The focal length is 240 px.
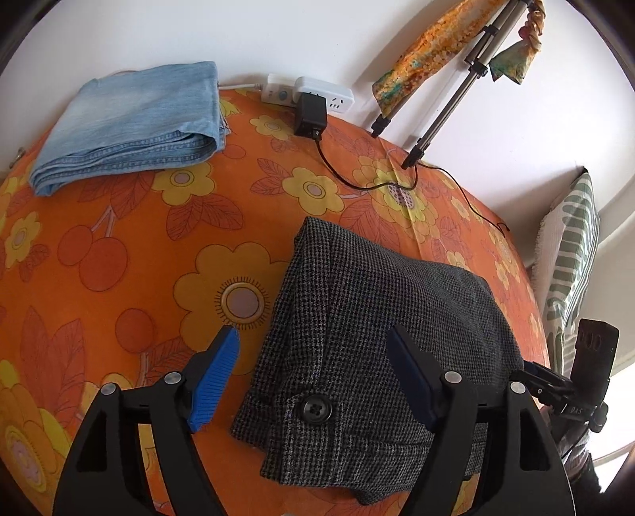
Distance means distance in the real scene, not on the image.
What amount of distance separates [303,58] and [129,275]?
1.309 feet

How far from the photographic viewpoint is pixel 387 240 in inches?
10.83

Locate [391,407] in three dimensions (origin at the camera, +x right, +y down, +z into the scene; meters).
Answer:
(0.047, 0.085, 0.121)

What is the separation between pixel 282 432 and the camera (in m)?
0.099

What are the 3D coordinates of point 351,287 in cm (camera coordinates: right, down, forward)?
(2.3, 1.5, 14.7)

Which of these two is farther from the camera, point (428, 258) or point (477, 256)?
point (477, 256)

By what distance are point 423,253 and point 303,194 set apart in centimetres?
17.2

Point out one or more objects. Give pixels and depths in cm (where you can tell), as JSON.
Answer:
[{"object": "white power strip", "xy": [323, 88], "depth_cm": 29.5}, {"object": "grey houndstooth pants", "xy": [381, 341]}, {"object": "black adapter", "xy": [310, 119], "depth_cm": 28.2}, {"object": "orange flowered bedcover", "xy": [119, 254], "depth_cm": 14.7}, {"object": "striped cushion", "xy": [572, 262]}]

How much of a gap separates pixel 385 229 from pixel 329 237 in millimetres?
148

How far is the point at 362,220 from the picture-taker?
273 millimetres

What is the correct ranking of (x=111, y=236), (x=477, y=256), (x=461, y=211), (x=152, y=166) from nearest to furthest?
(x=111, y=236)
(x=152, y=166)
(x=477, y=256)
(x=461, y=211)

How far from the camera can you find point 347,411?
114mm

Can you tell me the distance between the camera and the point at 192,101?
0.203m

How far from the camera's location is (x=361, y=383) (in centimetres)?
12.4

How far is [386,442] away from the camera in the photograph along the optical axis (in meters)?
0.109

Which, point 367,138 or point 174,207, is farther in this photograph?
point 367,138

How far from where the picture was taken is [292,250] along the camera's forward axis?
0.214 metres

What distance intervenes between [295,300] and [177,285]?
0.092 metres
